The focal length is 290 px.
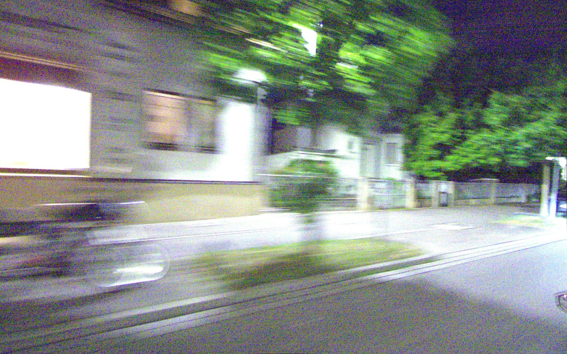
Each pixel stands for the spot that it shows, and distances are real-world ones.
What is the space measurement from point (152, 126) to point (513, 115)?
12.5m

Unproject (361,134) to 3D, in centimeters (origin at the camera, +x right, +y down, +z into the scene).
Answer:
(149, -86, 577)

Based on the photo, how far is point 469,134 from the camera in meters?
13.7

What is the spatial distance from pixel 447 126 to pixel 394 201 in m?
4.44

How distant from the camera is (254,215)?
873cm

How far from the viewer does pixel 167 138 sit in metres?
8.01

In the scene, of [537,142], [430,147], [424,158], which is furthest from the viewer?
[424,158]

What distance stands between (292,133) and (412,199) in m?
10.9

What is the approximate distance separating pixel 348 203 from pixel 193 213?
5.98 metres

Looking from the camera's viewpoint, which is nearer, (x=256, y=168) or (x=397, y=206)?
(x=256, y=168)

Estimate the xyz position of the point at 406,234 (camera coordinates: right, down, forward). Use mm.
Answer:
(3008, 1326, 7246)

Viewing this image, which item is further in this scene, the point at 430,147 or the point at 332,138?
the point at 332,138

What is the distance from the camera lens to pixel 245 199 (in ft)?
29.1

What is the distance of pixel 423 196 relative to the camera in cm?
1370

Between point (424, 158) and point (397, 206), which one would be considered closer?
point (397, 206)

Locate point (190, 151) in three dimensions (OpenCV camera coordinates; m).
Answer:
(-2.63, -0.73, 8.04)

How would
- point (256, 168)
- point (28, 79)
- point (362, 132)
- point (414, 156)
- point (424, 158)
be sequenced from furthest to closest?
point (414, 156) → point (424, 158) → point (256, 168) → point (28, 79) → point (362, 132)

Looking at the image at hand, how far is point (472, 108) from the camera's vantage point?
13339mm

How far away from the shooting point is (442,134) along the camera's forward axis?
44.5ft

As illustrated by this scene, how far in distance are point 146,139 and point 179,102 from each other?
1336 millimetres

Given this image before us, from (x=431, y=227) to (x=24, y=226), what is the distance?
28.8ft

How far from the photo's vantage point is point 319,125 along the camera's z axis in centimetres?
516

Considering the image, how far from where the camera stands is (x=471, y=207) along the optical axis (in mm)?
13164
